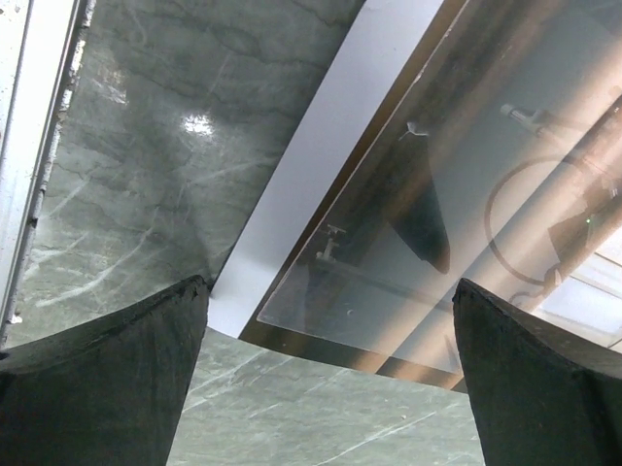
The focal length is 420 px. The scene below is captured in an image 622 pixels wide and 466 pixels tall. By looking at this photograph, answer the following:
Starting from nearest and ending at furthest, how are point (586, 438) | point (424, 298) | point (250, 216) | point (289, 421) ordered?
point (586, 438)
point (250, 216)
point (424, 298)
point (289, 421)

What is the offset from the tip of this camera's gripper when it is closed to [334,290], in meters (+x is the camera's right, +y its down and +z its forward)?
(0.003, 0.003, 0.008)

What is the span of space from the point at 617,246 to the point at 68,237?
197mm

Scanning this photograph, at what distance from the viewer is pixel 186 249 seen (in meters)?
0.14

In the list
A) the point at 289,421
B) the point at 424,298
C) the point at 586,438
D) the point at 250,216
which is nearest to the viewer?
the point at 586,438

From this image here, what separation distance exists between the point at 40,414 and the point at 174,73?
0.08 m

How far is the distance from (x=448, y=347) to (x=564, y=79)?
11.9 centimetres

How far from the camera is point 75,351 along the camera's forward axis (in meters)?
0.08

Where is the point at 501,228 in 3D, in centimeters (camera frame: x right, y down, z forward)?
(6.8, -0.2, 14.4)

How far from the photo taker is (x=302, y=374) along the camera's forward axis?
0.19 metres

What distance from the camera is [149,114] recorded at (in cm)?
11.6

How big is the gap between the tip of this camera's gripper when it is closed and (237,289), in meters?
0.03

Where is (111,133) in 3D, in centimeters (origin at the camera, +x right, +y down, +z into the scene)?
(-5.4, -2.7, 11.9)

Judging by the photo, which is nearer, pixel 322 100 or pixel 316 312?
pixel 322 100

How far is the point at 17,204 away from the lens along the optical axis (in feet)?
0.45

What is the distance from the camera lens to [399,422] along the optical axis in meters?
0.23

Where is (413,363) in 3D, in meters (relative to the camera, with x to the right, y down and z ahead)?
(0.048, 0.060, 0.190)

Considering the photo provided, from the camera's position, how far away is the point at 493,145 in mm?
125

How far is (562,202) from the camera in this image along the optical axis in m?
0.14

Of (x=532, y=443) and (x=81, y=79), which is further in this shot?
(x=81, y=79)

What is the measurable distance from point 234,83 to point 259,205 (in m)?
0.04

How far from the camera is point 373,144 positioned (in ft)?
0.40

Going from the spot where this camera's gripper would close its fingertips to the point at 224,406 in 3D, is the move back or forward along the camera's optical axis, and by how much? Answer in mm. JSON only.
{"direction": "forward", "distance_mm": 54}

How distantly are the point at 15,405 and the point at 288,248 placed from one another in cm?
9.0

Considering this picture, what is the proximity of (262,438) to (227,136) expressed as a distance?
17.1 centimetres

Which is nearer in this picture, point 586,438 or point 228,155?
point 586,438

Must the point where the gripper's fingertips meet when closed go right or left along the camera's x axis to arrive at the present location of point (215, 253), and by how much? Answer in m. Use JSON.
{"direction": "left", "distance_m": 0.039}
